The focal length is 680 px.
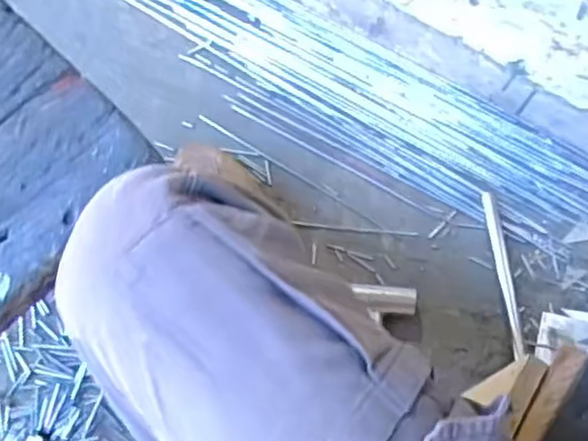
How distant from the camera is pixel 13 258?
0.44m

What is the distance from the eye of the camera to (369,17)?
35.49 inches

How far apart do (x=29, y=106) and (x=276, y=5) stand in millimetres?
580

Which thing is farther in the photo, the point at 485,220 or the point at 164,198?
the point at 485,220

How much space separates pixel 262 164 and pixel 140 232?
571 mm

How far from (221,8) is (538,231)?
534mm

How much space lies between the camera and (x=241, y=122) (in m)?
0.92

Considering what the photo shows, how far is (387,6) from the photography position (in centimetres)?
87.0

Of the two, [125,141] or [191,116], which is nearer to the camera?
[125,141]

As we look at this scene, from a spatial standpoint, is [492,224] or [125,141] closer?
[125,141]

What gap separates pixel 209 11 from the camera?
0.99 metres

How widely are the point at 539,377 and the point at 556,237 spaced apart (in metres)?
0.38

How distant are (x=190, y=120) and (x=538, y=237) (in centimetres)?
47.7

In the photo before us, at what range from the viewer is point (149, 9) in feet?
3.23

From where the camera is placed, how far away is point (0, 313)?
1.420 feet

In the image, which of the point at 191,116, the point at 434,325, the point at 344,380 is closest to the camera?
the point at 344,380

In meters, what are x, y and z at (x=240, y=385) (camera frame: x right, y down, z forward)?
(-0.025, 0.077, 0.309)

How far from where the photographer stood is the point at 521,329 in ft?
2.64

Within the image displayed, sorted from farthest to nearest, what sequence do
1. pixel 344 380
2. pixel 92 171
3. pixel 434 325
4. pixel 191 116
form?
pixel 191 116, pixel 434 325, pixel 92 171, pixel 344 380

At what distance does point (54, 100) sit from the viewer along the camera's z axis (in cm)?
47.6

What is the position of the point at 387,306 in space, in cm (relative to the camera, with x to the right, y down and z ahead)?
(11.1, 10.2, 79.1)

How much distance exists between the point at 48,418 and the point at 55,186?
0.44m

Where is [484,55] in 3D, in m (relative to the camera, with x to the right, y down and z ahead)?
(0.238, -0.206, 0.857)
